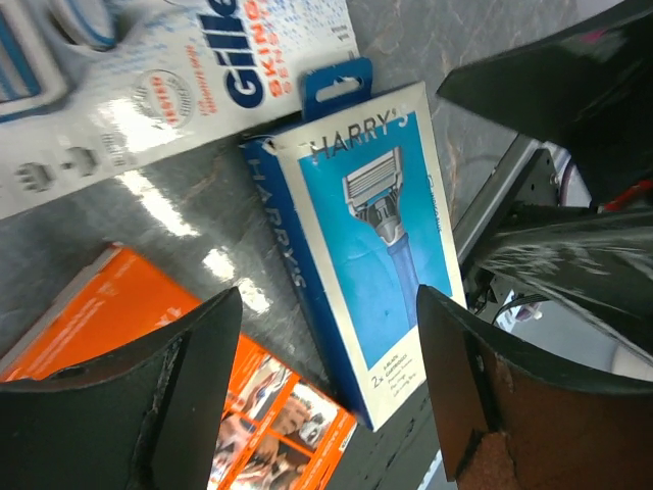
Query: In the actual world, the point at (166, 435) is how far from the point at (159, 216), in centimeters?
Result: Roughly 12.9 centimeters.
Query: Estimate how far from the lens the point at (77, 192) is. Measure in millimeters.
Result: Roughly 167 millimeters.
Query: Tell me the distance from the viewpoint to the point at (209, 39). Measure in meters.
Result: Roughly 0.172 meters.
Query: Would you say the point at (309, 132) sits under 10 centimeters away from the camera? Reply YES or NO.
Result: NO.
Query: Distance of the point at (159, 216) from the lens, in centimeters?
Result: Roughly 18.9 centimeters.
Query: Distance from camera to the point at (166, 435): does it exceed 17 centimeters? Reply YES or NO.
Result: NO.
